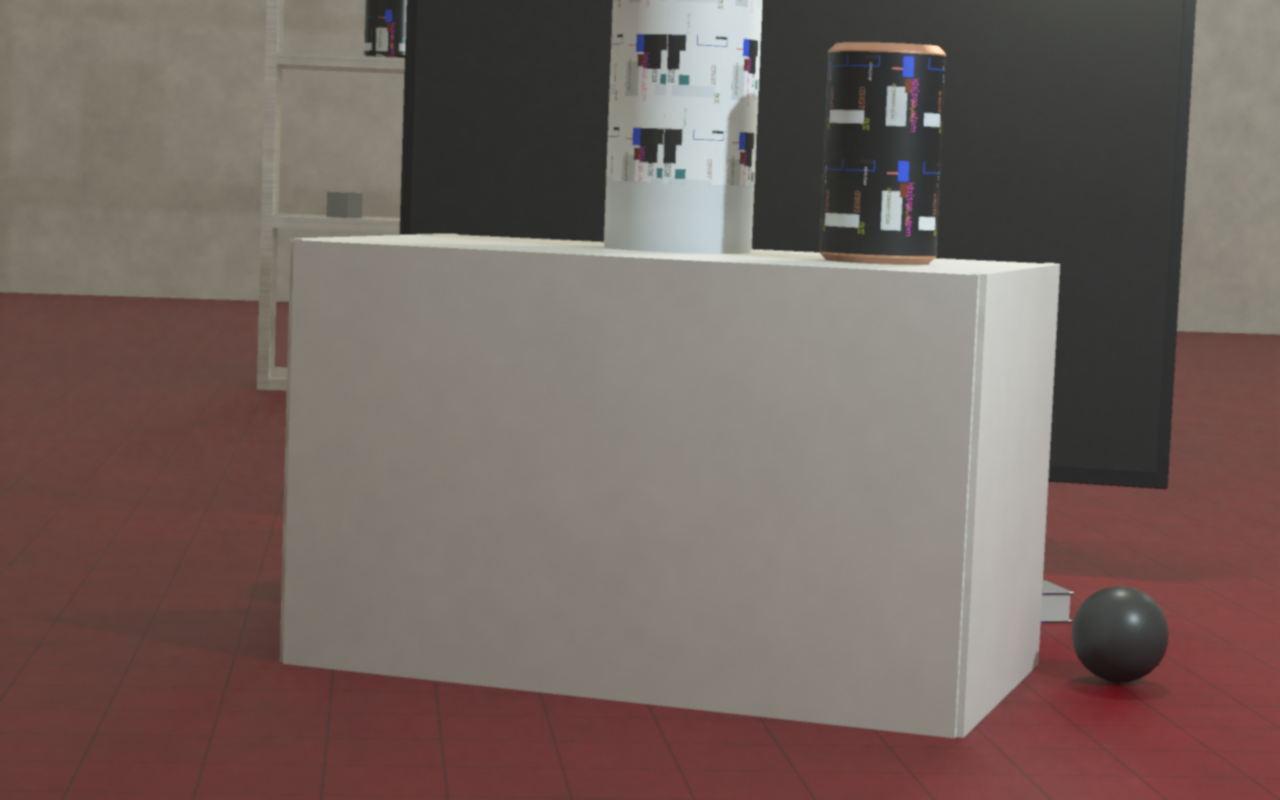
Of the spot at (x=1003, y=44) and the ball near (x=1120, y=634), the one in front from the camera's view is the ball near (x=1120, y=634).
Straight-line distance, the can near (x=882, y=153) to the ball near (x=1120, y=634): 0.32 m.
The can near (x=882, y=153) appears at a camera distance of 1.40 m.
